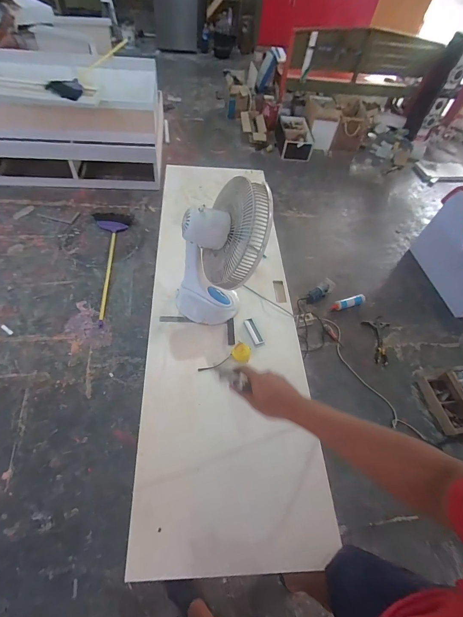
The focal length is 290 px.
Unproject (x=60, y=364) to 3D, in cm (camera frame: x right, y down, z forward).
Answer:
(-103.4, 34.0, 167.7)

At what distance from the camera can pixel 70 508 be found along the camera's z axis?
1.24m

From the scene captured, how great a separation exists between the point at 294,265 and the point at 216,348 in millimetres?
1264

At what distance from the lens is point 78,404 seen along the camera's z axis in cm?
154.6

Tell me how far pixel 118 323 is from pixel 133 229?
3.276ft

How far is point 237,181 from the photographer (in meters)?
0.97

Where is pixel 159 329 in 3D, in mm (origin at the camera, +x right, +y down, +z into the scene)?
(-297, 90, 1183)

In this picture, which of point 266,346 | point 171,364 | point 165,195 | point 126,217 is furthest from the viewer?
point 126,217

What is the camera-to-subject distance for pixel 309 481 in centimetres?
89.5

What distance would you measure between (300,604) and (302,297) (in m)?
1.74

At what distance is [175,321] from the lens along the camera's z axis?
1.20 meters

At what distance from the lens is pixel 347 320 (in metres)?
2.17

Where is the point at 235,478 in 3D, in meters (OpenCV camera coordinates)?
(0.012, 0.534, 0.864)

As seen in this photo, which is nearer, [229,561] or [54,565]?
[229,561]

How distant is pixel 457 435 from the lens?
1741mm

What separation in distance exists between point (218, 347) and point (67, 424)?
3.259ft

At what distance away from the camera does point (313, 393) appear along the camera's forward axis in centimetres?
180.3

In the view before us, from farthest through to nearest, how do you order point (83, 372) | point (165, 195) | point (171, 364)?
point (165, 195) → point (83, 372) → point (171, 364)

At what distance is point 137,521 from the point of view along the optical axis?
78.2cm

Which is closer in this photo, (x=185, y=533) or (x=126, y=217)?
(x=185, y=533)

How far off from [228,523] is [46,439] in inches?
45.61

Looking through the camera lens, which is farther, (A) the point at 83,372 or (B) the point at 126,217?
(B) the point at 126,217

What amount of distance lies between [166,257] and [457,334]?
2150 mm
